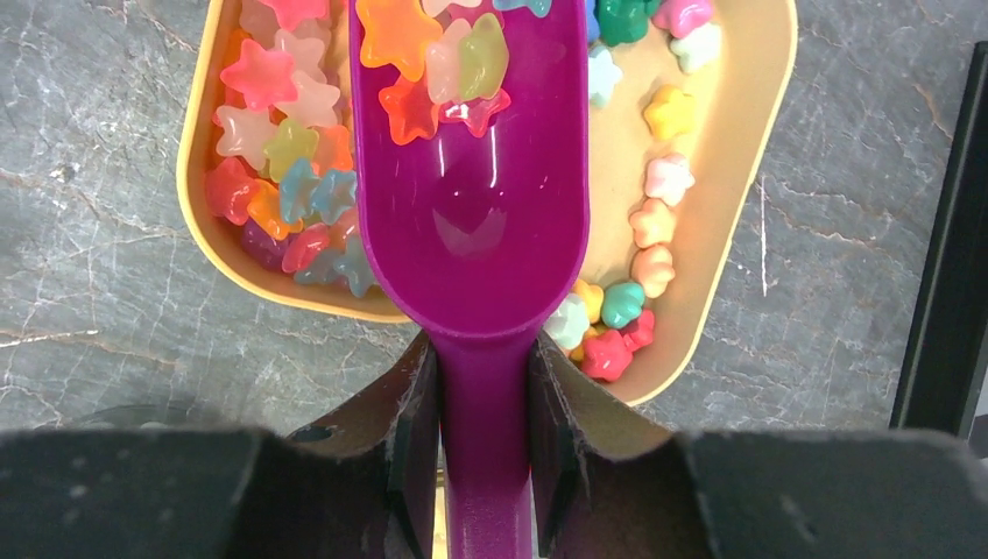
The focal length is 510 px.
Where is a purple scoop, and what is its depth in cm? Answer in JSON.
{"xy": [474, 212], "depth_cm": 14.8}
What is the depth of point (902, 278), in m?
0.324
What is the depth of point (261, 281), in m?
0.160
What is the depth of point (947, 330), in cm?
32.3
